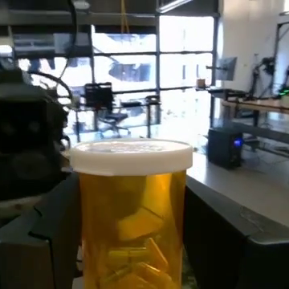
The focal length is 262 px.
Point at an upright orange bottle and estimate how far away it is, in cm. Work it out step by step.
Pixel: (130, 217)
Endpoints: (82, 213), (183, 213)
Span in pixels = 183 - 82 = 101 px
Physical span ~ 3.4 cm
Distance from the camera = focal length * physical span / span in pixels = 262 * 3.4 / 101 = 8.8 cm
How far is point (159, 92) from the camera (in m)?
4.727
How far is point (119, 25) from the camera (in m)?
4.410
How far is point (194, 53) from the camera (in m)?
4.813
